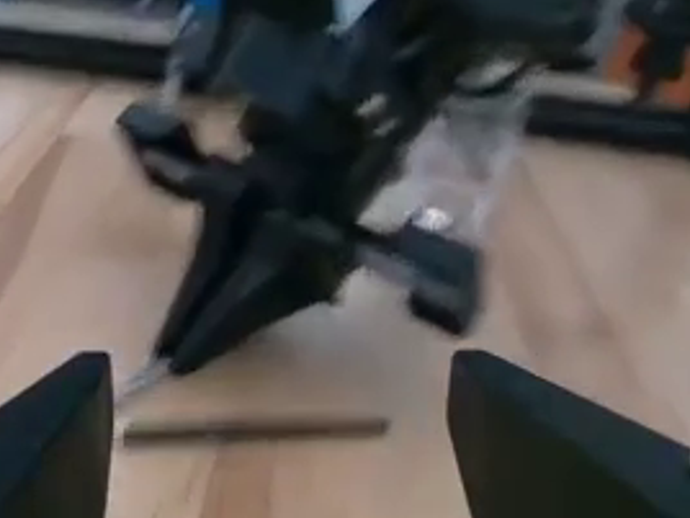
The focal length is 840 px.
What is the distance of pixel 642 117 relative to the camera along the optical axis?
72.0 cm

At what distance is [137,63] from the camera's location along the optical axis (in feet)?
2.12

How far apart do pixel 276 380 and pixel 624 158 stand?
42.3 centimetres

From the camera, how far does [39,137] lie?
0.53 meters

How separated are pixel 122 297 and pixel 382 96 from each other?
154 millimetres

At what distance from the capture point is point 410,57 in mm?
323

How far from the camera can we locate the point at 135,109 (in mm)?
383

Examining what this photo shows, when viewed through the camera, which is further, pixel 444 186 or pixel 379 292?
pixel 444 186

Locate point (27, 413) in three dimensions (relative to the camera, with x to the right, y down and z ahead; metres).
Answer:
(-0.033, 0.016, 0.082)

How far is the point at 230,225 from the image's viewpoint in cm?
34.7

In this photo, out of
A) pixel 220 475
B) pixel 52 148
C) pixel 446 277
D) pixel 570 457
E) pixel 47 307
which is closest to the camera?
pixel 570 457

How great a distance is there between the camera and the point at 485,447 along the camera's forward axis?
98mm

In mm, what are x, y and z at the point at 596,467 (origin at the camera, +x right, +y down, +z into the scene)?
(22, 18, 77)

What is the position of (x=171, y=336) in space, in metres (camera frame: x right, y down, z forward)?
(-0.072, 0.032, 0.337)

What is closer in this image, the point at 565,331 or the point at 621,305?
the point at 565,331

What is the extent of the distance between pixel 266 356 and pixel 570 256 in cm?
22.1

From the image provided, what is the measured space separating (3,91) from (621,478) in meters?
0.59

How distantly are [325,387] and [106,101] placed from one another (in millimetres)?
344

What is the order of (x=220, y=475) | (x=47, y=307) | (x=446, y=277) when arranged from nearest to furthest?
(x=220, y=475) → (x=446, y=277) → (x=47, y=307)

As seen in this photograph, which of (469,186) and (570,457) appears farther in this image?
(469,186)

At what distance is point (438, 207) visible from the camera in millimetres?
524

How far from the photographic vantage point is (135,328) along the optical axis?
363 millimetres

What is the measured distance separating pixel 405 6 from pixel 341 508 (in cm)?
18.4
